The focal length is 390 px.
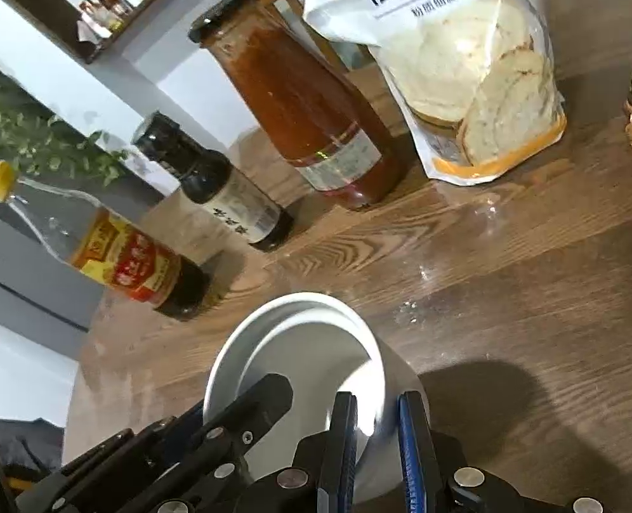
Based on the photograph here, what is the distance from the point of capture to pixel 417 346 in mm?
222

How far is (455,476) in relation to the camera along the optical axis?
0.071 meters

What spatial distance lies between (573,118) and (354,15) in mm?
177

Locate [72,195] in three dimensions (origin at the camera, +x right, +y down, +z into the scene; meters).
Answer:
(-0.217, -0.059, 0.296)

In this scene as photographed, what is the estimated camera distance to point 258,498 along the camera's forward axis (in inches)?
2.74

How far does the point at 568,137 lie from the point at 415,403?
232mm

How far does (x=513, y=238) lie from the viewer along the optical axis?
21.8cm

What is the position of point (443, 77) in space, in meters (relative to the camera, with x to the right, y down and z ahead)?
(0.066, -0.101, 0.192)

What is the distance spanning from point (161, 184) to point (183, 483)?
4.943 ft

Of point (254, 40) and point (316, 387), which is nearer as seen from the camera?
point (316, 387)

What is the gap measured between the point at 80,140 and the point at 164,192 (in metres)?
0.420

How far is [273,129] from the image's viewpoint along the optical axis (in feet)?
0.841

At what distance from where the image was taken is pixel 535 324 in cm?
18.4

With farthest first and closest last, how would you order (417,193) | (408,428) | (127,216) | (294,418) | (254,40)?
(127,216), (417,193), (254,40), (294,418), (408,428)

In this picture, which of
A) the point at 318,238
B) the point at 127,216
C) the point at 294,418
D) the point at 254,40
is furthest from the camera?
the point at 127,216

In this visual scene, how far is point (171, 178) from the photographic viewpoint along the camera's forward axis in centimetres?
142.5

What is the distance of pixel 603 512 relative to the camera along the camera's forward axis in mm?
50

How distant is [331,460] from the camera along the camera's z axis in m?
0.083

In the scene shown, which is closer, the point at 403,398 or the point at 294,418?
the point at 403,398

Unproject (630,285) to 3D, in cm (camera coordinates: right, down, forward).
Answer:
(16.6, 1.1, 15.9)

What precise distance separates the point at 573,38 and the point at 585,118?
12.7 cm

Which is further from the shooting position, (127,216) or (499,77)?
(127,216)

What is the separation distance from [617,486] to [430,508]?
0.136 meters
